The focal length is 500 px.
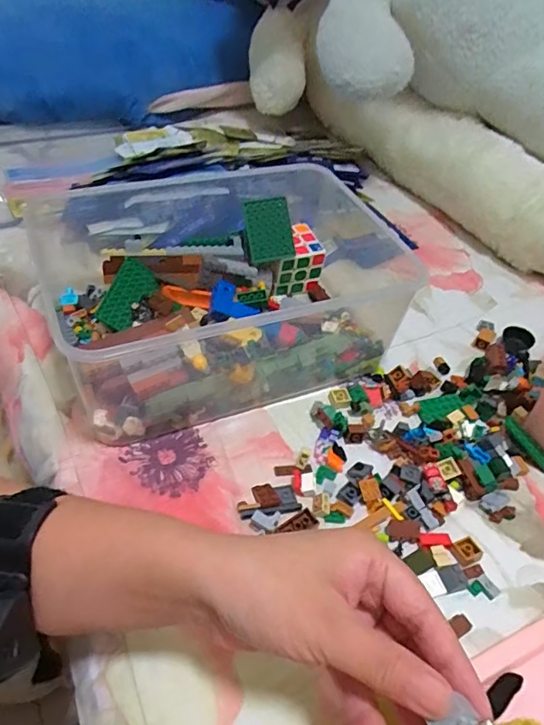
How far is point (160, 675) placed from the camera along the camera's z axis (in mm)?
312

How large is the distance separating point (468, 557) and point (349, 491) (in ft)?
0.320

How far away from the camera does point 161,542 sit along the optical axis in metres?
0.249

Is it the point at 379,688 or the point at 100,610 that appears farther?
the point at 100,610

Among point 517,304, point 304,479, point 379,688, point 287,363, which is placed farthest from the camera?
point 517,304

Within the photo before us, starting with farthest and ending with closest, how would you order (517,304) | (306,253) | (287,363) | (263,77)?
(263,77) → (517,304) → (306,253) → (287,363)

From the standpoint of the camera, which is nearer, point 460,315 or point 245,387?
point 245,387

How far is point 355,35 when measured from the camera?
25.53 inches

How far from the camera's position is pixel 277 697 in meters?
0.306

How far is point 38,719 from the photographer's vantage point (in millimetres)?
676

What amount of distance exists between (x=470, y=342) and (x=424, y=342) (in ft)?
0.189

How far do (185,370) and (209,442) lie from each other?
2.62 inches

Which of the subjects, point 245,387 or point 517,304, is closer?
point 245,387

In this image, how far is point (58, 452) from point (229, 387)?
5.86 inches

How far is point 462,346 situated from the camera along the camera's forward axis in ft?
1.839

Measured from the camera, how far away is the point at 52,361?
466 mm

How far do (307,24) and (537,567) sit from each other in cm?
83.5

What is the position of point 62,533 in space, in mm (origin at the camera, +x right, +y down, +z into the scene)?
(-108, 89, 259)

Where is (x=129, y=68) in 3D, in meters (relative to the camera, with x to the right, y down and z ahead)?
(-0.251, -0.517, 0.880)

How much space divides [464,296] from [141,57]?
0.706 m

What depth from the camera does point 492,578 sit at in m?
0.361

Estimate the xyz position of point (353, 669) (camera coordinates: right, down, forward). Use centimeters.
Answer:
(3.5, 13.0, 21.2)

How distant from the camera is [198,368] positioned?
16.64 inches
